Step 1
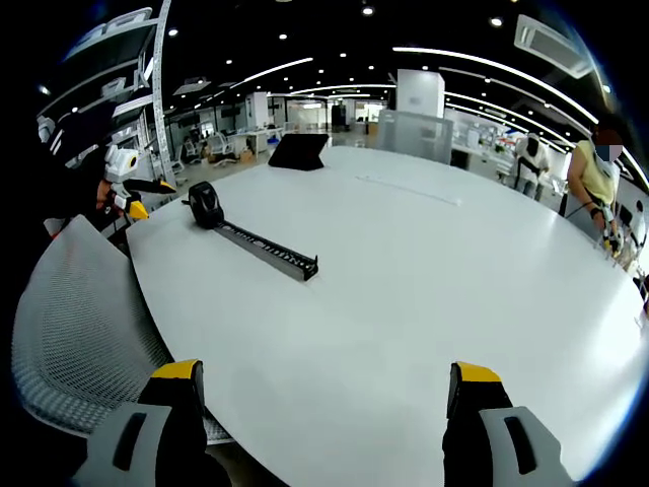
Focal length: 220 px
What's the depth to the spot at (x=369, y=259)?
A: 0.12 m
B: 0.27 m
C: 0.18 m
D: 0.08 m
B
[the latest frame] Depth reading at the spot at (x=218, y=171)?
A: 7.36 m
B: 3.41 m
B
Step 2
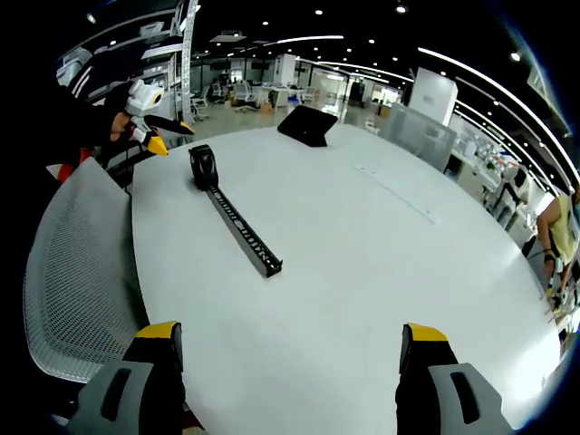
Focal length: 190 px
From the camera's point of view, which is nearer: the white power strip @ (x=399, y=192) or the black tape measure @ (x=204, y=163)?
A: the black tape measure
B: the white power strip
A
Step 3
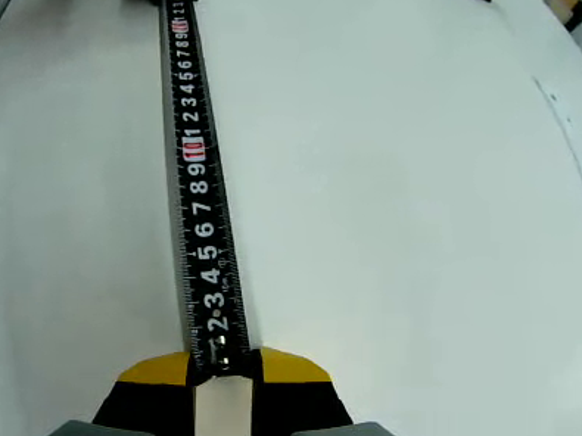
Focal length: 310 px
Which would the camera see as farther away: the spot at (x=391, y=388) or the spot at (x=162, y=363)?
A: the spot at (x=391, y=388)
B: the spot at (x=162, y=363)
A
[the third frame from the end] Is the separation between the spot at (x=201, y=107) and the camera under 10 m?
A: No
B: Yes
B
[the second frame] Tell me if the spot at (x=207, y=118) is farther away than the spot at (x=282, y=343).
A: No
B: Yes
B
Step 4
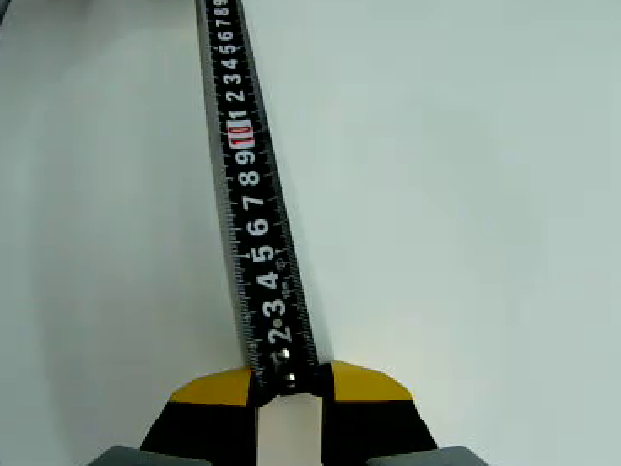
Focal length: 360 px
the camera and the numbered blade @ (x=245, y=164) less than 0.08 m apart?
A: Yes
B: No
B
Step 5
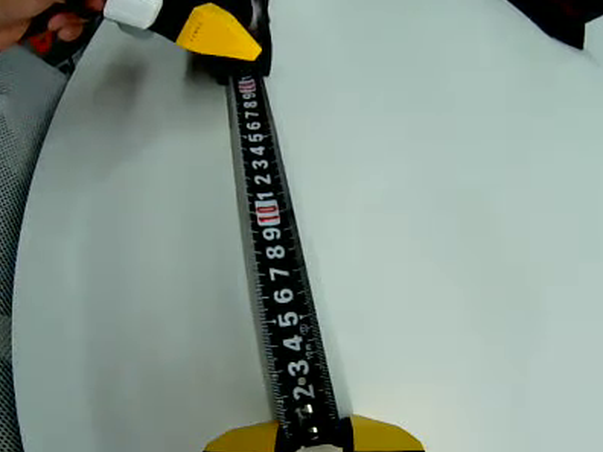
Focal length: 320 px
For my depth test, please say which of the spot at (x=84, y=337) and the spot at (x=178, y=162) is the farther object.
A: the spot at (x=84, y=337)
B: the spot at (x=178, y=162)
B
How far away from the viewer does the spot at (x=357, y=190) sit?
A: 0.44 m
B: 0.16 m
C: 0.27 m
B
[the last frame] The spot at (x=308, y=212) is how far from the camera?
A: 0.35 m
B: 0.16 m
B
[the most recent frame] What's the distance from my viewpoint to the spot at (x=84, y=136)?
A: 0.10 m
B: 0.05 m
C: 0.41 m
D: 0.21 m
D
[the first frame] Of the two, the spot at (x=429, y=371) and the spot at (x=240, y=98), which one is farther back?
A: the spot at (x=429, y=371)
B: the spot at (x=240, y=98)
B
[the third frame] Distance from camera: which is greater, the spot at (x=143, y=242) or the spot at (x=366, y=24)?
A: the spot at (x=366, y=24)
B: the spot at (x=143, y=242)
A
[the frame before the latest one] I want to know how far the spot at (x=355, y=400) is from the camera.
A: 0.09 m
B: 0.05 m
A
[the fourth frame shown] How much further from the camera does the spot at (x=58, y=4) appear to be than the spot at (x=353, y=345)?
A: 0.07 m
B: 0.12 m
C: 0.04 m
C
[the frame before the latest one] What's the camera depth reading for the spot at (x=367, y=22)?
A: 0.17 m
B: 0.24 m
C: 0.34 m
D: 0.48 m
A
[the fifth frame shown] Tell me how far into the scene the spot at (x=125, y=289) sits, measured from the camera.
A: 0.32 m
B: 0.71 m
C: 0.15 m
C
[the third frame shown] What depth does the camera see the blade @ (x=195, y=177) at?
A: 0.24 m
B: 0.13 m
B
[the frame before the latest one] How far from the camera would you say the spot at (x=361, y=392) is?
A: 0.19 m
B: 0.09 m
B
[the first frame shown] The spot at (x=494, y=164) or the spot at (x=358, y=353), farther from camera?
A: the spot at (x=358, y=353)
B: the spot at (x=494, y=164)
B
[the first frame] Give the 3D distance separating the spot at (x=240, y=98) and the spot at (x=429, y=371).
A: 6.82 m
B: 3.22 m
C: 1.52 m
A
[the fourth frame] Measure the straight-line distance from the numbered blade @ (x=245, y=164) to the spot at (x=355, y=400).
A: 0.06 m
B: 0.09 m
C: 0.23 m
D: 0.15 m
B
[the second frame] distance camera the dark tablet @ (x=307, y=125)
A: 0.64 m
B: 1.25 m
A
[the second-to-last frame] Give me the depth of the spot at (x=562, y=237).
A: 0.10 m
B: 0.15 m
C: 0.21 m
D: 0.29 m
B
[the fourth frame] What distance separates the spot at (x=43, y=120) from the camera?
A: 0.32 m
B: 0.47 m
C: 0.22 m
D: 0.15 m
D
